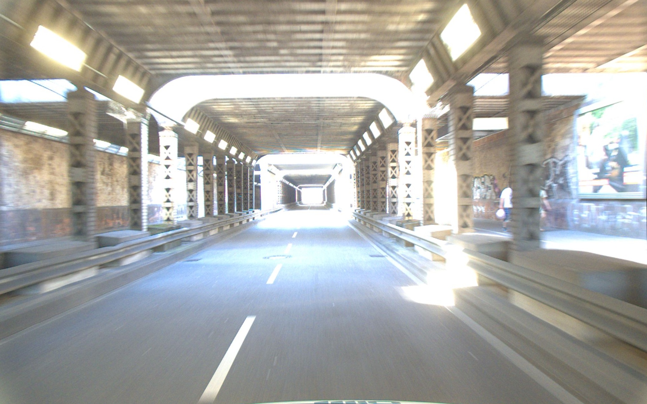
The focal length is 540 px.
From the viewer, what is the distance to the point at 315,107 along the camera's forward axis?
20.3 metres

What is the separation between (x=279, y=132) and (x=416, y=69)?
14970 millimetres

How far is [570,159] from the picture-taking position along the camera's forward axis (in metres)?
6.90

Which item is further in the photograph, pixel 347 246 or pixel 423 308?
pixel 347 246

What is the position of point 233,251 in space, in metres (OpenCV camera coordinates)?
(-2.97, 1.57, 16.88)

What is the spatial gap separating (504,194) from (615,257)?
1402 cm

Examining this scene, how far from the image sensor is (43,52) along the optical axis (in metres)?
9.03

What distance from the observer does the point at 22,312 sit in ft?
23.5

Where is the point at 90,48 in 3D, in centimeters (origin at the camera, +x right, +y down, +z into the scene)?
(-464, -279, 1059)

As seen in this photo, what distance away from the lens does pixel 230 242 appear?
66.8 ft

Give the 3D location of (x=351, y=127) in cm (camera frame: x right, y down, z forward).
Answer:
(108, -328, 2616)

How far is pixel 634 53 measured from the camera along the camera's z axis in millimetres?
13031

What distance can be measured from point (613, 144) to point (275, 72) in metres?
10.3

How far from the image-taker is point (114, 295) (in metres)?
9.48

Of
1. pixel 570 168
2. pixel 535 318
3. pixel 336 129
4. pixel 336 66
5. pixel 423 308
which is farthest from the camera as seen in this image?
pixel 336 129

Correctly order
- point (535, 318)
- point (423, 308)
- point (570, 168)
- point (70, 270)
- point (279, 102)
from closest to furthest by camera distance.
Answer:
point (535, 318)
point (570, 168)
point (423, 308)
point (70, 270)
point (279, 102)

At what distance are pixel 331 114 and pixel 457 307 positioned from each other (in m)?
15.1

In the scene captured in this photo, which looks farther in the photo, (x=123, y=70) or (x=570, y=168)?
(x=123, y=70)

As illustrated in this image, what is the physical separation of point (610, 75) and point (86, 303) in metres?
16.9

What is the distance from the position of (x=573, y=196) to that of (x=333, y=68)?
27.2 feet

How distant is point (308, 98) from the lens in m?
18.3

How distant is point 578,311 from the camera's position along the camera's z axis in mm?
5247
